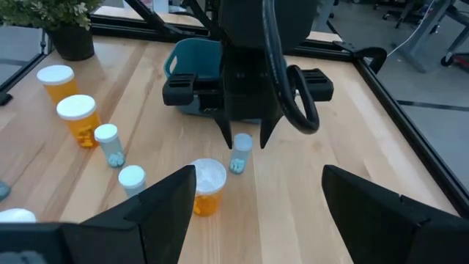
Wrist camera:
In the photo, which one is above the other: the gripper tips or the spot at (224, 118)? the spot at (224, 118)
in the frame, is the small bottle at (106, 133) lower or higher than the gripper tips higher
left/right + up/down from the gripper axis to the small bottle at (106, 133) 169 mm to the left / 46 mm down
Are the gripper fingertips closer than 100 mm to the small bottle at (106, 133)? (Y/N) N
